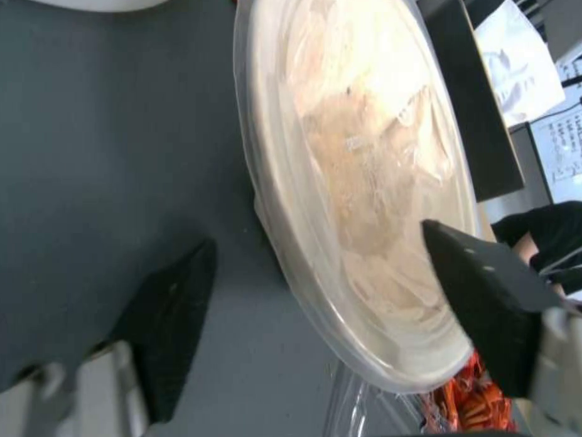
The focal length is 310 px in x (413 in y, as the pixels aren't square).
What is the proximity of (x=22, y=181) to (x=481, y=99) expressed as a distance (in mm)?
433

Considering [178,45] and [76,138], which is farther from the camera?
[178,45]

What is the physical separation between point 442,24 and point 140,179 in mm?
369

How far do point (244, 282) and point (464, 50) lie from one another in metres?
0.35

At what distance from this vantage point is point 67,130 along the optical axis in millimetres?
106

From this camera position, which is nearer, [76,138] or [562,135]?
[76,138]

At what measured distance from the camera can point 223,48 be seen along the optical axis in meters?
0.17

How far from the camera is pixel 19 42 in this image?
4.01 inches

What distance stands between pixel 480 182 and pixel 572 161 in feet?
7.75

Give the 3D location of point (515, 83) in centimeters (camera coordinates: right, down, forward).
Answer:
(29.8, -13.4, 39.9)

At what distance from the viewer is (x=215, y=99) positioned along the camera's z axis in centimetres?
15.7

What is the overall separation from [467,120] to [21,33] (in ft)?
1.42

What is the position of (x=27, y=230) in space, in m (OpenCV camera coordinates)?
(-0.081, 0.003, 0.093)

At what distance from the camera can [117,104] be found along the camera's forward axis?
121mm

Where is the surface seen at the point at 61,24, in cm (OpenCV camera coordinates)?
(-8.5, -5.4, 11.2)

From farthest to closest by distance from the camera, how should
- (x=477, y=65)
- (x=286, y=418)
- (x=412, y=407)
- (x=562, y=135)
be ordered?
(x=562, y=135) > (x=477, y=65) > (x=412, y=407) > (x=286, y=418)

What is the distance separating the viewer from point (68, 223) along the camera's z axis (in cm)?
10.1

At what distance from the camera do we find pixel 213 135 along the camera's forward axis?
0.497 feet

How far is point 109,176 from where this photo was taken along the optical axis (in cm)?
11.3

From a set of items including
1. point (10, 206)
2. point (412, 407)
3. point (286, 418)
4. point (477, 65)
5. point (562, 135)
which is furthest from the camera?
point (562, 135)

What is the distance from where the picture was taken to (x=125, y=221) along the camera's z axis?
0.11m

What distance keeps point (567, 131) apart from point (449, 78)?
2.33 meters

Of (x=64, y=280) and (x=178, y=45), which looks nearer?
(x=64, y=280)
